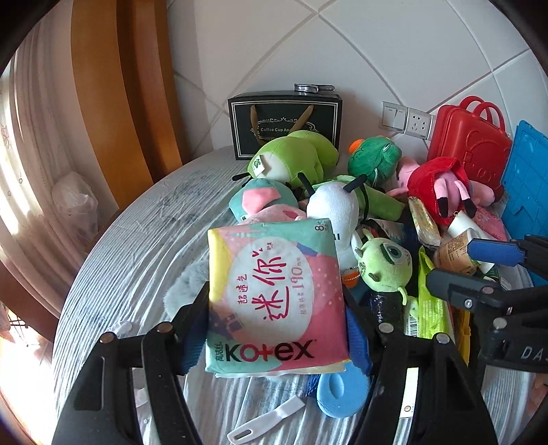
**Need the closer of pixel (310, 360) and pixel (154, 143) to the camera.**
pixel (310, 360)

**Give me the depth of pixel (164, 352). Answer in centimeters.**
5.9

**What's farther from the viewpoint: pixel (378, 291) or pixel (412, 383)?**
pixel (378, 291)

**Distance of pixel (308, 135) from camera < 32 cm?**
No.

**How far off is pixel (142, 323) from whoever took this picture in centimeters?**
23.0

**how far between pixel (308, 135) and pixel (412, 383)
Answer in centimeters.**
45.2

